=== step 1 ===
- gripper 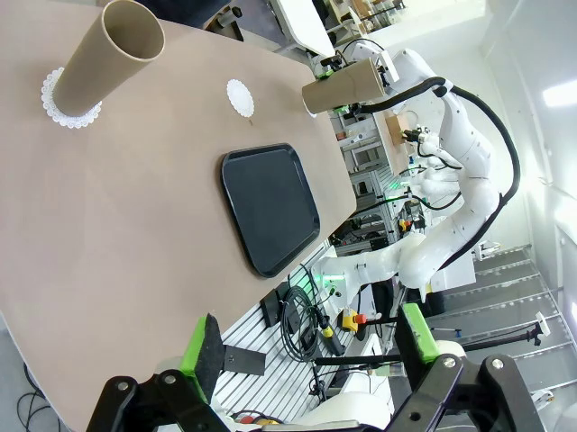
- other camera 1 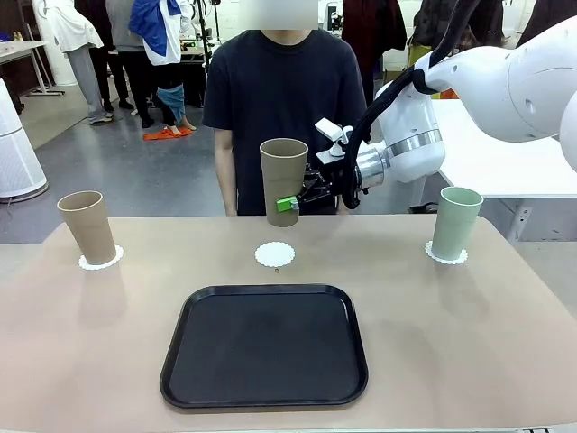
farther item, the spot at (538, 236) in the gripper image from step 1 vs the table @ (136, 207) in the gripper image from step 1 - The spot at (538, 236) in the gripper image from step 1
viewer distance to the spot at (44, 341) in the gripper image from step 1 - 0.27 metres
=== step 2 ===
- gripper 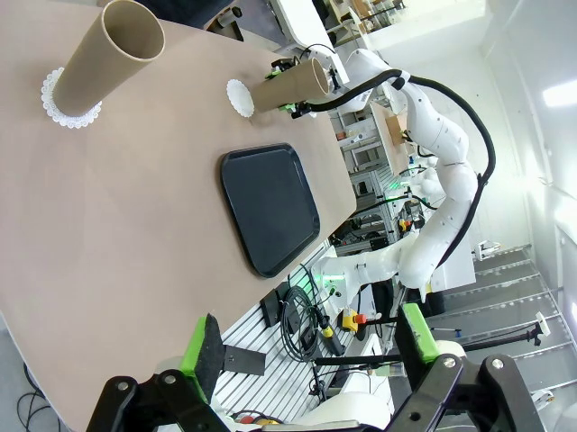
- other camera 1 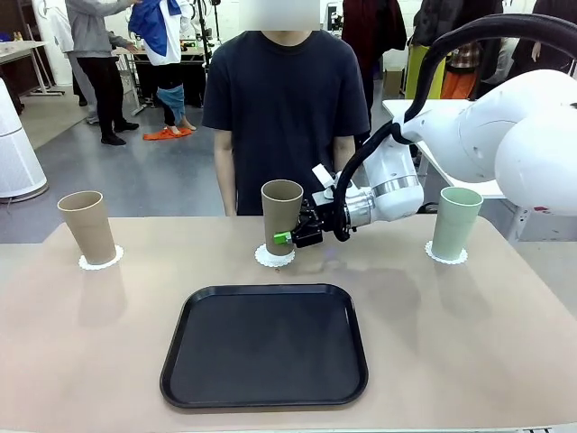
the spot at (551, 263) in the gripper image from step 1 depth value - 3.47 metres
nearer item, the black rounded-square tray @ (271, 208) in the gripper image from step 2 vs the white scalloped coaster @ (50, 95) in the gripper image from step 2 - The white scalloped coaster
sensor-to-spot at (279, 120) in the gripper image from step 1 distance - 0.86 metres
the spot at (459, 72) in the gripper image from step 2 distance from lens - 4.01 metres
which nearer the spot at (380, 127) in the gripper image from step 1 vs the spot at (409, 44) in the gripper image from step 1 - The spot at (380, 127) in the gripper image from step 1
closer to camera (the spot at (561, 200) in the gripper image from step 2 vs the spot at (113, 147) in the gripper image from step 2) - The spot at (113, 147) in the gripper image from step 2
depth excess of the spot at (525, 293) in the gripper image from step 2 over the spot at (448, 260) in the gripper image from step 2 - 1.40 metres
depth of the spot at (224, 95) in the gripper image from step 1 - 0.66 metres
